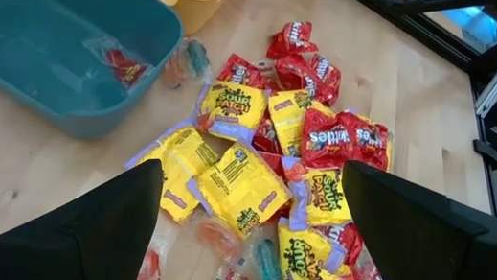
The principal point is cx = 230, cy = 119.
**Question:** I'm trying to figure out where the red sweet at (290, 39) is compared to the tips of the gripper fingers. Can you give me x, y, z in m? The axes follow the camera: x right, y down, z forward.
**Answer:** [0.075, -0.131, 0.328]

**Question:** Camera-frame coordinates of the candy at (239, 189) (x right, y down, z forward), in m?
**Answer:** [0.009, 0.068, 0.302]

